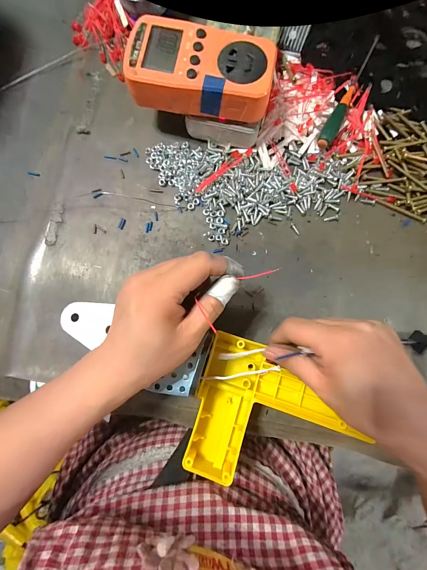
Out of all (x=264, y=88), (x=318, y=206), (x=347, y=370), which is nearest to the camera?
(x=347, y=370)

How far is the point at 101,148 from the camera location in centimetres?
27.8

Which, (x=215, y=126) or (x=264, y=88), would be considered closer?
(x=264, y=88)

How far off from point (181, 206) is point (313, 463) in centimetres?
35.7

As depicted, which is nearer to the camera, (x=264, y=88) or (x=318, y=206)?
(x=264, y=88)

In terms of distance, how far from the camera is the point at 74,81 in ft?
0.944

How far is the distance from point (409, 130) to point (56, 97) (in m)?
0.386

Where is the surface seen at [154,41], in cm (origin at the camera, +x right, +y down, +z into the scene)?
(-5.1, -21.1, 22.6)

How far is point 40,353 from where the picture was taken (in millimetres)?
242

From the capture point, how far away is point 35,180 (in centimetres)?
27.0

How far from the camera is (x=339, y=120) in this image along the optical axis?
0.271 meters

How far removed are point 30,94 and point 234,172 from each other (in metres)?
0.239

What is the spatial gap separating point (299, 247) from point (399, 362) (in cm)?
13.9

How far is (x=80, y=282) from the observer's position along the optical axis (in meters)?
0.255

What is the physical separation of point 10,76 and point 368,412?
1.500ft

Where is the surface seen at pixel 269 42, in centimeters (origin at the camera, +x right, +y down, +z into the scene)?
(4.8, -20.9, 22.6)

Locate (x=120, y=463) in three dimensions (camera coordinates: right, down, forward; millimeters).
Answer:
(-97, 187, 273)

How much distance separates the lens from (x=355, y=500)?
903mm

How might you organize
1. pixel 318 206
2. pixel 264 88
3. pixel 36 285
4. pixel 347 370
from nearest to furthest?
pixel 347 370, pixel 264 88, pixel 36 285, pixel 318 206

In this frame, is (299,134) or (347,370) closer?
(347,370)

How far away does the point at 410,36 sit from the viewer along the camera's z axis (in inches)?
12.41

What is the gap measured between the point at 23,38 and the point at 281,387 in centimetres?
45.3

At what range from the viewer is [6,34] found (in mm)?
279
